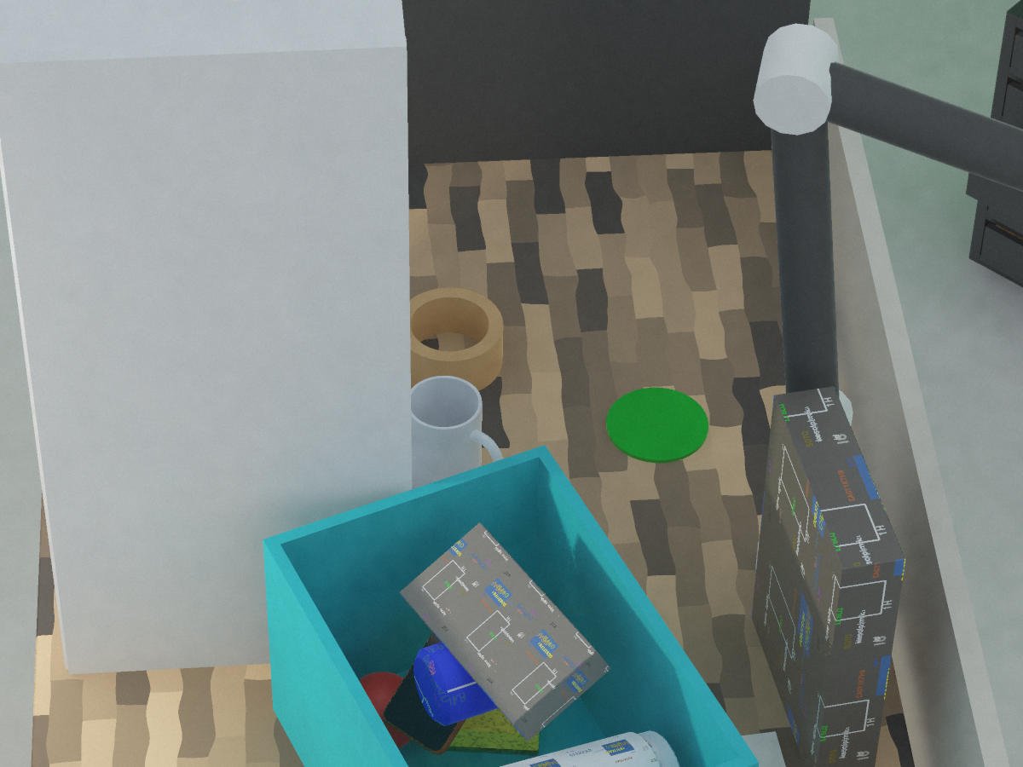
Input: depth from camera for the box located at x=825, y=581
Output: ~2.61 m.
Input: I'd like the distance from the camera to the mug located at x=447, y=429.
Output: ~2.92 m.
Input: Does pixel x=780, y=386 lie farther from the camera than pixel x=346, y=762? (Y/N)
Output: Y.
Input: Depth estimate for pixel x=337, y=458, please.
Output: ~2.67 m.
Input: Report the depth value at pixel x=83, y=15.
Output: ~2.39 m.
